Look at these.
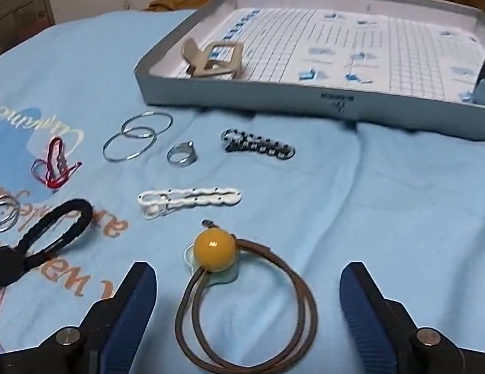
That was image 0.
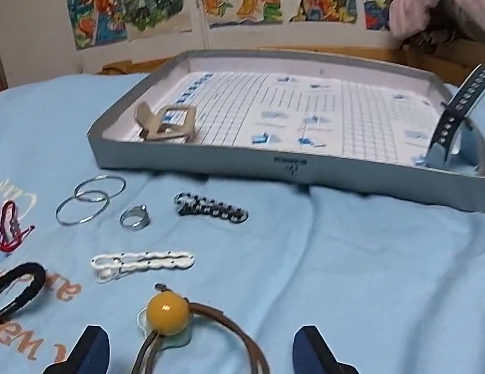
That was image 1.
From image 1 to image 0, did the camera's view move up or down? down
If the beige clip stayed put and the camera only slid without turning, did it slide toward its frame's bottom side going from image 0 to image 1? no
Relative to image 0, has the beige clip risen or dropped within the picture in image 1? dropped
